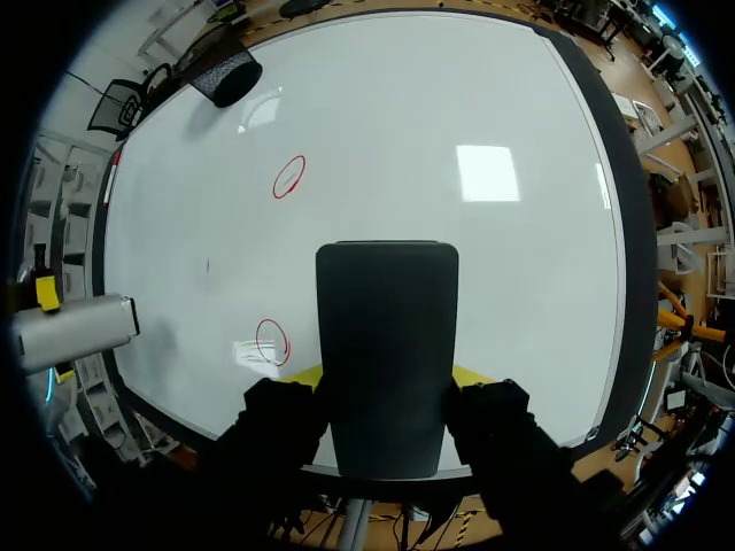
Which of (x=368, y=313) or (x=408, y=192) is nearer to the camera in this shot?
(x=368, y=313)

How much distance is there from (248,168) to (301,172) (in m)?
0.07

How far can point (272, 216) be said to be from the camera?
0.662 ft

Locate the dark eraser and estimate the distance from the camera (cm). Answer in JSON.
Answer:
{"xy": [388, 343], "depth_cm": 8.3}

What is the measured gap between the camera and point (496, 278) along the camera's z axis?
0.18m

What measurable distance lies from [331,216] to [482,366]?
0.595ft

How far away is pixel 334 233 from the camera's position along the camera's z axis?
0.20 m

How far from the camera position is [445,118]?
182 mm

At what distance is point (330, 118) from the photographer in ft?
0.64

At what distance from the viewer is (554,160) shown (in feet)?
0.56

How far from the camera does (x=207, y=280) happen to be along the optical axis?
0.699 ft

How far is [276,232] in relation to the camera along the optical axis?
7.94 inches

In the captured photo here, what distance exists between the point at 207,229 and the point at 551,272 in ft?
1.14

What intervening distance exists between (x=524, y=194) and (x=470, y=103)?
0.10 m

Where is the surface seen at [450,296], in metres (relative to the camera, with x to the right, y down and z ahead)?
(0.024, 0.007, 0.081)

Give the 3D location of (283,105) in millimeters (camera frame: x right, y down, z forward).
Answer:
(-108, -186, 199)

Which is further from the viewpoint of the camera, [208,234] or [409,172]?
[208,234]

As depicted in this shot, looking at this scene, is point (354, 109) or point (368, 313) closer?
point (368, 313)
